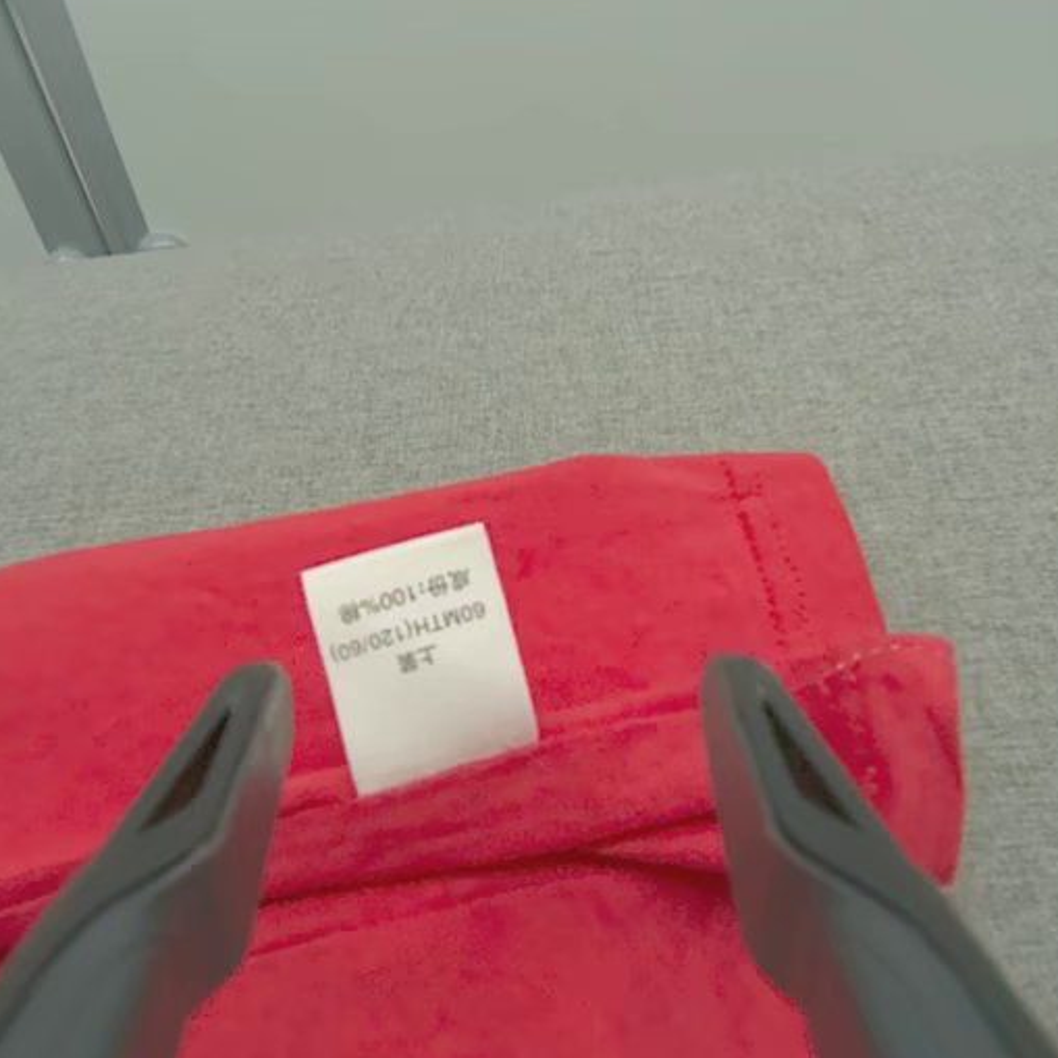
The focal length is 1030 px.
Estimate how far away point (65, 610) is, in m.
0.182
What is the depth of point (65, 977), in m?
0.070
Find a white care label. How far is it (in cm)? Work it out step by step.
Position in the image: (406, 601)
Edge pixels: (328, 683), (515, 633)
Apparent size = √((515 − 328)² + (683 − 633)²) = 194 px
True size ≈ 2.7 cm
Distance = focal length × true size ÷ apparent size = 1030 × 2.7 ÷ 194 = 14.3 cm
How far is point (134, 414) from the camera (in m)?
0.268
